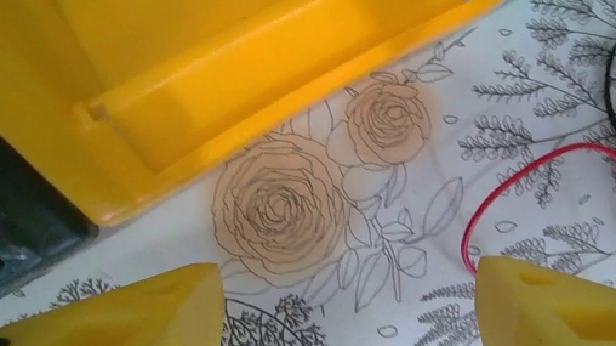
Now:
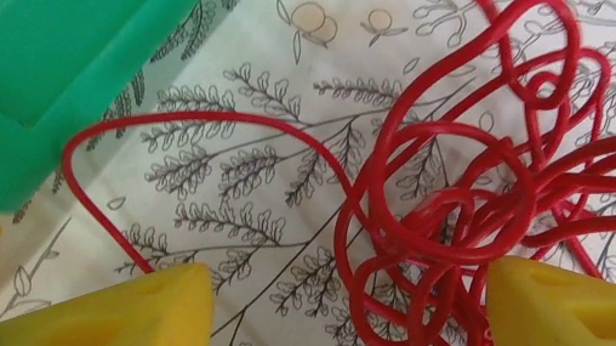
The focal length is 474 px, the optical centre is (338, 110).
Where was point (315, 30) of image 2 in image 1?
out of view
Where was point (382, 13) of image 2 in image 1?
out of view
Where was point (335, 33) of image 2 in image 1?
out of view
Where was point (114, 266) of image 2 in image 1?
[495, 70]
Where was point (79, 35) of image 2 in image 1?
out of view
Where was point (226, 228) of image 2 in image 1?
[567, 80]
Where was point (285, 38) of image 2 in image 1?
out of view
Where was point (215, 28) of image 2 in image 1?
out of view
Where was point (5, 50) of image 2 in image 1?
out of view
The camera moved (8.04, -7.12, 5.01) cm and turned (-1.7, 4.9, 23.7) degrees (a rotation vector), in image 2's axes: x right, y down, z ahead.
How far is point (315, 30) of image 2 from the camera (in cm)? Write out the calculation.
Match in image 1: out of view, so can't triangulate
Depth by eye ≈ 13.2 cm
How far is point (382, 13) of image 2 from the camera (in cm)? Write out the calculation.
Match in image 1: out of view, so can't triangulate
Depth by eye ≈ 13.6 cm
